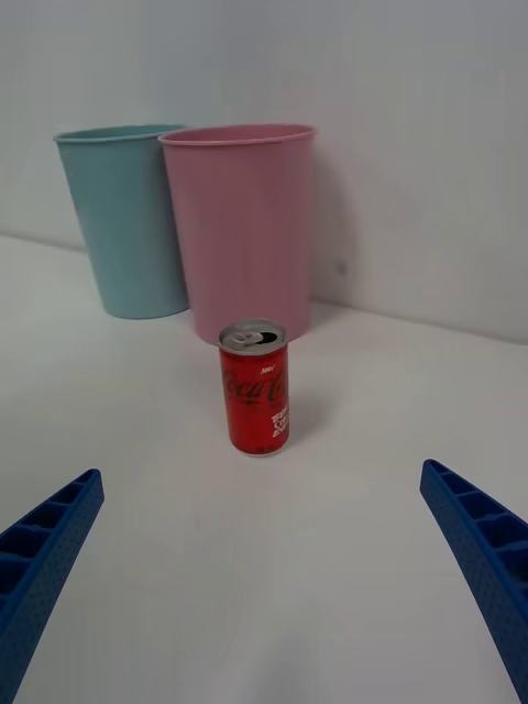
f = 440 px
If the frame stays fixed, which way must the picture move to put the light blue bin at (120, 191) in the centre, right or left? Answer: right
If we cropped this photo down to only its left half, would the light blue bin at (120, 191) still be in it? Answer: yes
